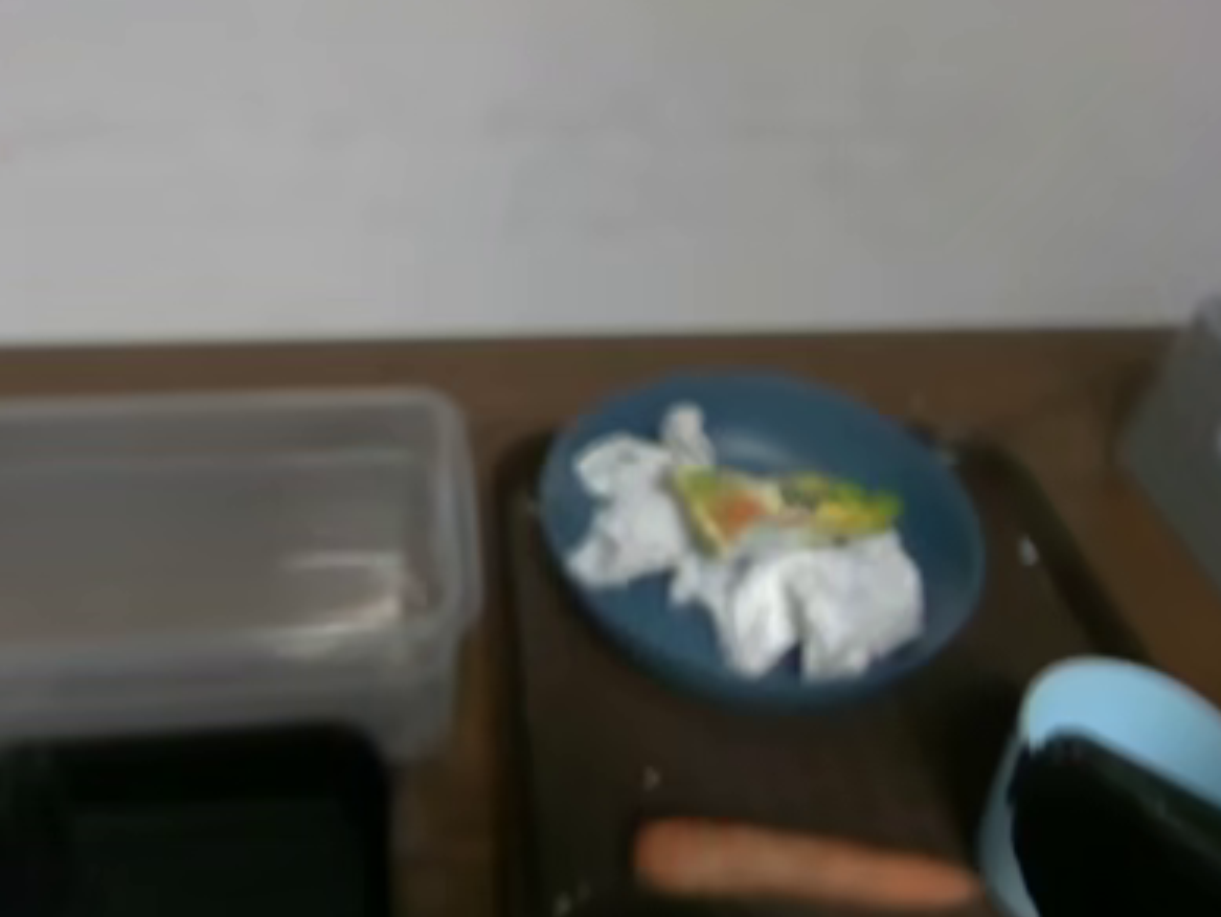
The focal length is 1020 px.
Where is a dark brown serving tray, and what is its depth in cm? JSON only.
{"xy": [874, 770], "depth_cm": 42.6}
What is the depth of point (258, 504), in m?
0.47
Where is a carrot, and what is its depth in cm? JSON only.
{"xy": [698, 855], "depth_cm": 37.4}
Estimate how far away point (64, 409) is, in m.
0.44
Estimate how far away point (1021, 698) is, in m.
0.46
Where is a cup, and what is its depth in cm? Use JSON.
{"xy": [1109, 698], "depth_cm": 37.2}
